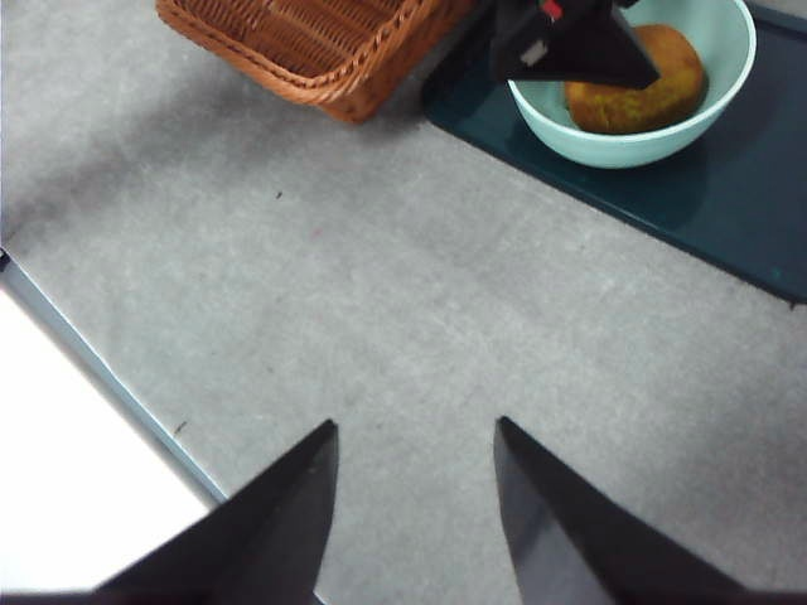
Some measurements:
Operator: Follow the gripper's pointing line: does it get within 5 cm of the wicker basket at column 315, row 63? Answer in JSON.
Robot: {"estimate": false}
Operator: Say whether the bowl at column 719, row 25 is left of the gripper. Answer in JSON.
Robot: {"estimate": false}
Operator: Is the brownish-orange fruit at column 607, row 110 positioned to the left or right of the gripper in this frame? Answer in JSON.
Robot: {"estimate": "right"}
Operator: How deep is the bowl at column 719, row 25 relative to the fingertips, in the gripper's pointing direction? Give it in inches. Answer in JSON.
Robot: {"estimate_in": 8.8}
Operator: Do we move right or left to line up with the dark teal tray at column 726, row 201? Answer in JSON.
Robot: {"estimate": "right"}
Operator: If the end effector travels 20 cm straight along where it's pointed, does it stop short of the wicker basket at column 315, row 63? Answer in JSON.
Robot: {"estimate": true}
